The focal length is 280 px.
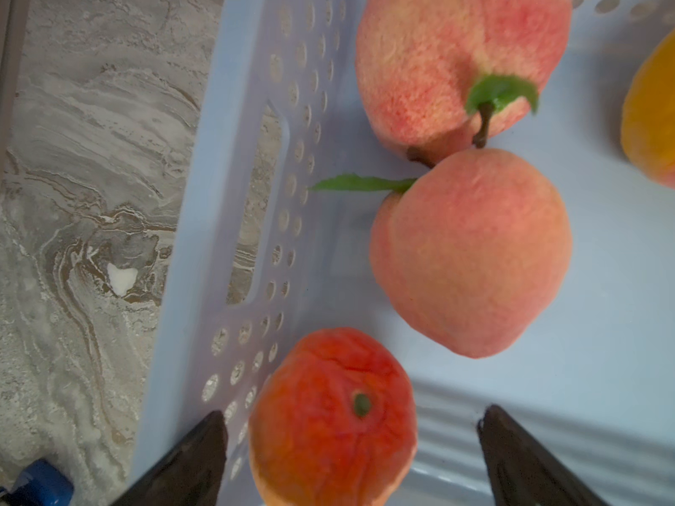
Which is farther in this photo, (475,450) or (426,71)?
(475,450)

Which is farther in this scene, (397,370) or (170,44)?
(170,44)

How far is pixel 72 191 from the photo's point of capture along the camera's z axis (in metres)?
0.193

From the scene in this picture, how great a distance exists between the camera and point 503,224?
0.080 meters

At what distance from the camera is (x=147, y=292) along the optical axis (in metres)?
0.179

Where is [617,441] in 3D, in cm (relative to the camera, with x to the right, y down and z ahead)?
(13.7, 8.6, 12.8)

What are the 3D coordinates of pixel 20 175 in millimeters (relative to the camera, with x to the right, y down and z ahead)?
(-207, -48, 201)

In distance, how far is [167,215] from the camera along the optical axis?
180mm

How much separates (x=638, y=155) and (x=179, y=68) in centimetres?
24.4

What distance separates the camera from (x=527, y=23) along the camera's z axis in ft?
0.273

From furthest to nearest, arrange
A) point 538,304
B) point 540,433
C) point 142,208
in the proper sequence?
point 142,208 > point 540,433 > point 538,304

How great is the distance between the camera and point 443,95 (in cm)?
9.1

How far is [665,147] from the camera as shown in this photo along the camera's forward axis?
100 millimetres

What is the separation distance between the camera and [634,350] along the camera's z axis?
12.8 cm

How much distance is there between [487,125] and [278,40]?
0.076 metres

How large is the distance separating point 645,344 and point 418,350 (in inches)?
4.27

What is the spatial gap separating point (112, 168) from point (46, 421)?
155mm

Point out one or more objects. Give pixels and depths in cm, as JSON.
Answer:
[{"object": "orange-red peach", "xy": [334, 416], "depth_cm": 8.8}]
